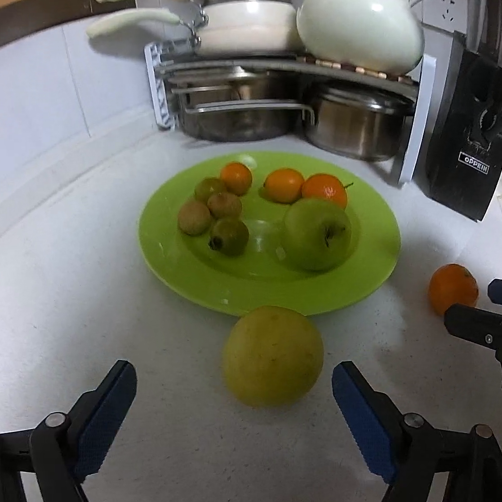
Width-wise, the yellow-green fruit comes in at 49 mm.
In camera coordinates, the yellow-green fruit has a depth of 116 mm.
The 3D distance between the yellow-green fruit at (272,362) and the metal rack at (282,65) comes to 318 mm.
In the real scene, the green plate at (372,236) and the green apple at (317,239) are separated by 74 mm, point to point.
